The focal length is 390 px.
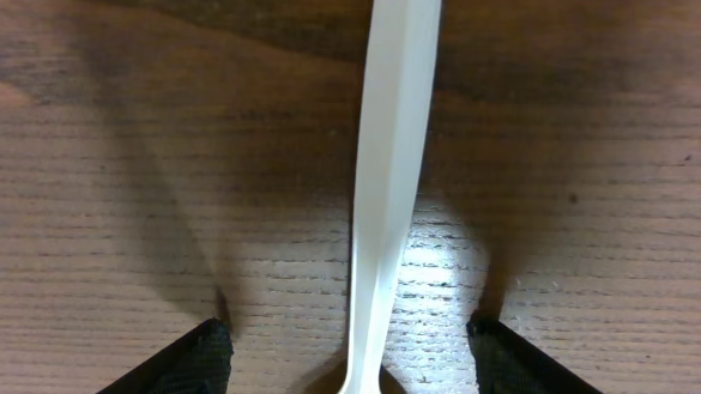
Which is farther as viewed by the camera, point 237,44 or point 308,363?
point 308,363

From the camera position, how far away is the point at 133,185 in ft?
0.260

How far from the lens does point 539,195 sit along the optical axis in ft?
0.253

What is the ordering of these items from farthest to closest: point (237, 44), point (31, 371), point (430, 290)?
1. point (31, 371)
2. point (430, 290)
3. point (237, 44)

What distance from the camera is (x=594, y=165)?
74mm

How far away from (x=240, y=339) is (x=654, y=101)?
103 mm

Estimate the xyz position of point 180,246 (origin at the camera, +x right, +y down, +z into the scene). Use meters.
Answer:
(-0.038, 0.011, 0.086)

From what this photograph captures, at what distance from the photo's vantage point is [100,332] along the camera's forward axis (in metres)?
0.100

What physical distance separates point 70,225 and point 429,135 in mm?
80

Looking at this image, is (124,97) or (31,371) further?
(31,371)

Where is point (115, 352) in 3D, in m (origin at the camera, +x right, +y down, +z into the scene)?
(-0.064, 0.043, 0.104)

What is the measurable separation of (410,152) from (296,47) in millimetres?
27

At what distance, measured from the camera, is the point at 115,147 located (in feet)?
0.247

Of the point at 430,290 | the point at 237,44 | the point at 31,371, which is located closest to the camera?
the point at 237,44

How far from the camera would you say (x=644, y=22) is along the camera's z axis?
0.203 feet

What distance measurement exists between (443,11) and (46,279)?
106mm

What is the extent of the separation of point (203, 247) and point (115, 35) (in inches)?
1.74

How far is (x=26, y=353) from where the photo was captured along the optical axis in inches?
4.17

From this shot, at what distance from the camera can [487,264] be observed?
85 mm

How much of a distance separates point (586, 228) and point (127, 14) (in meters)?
0.095

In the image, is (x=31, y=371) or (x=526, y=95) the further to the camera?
(x=31, y=371)

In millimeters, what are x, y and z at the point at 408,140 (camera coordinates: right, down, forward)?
(10, -10, 72)

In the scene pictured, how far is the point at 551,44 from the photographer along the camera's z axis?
0.064 meters
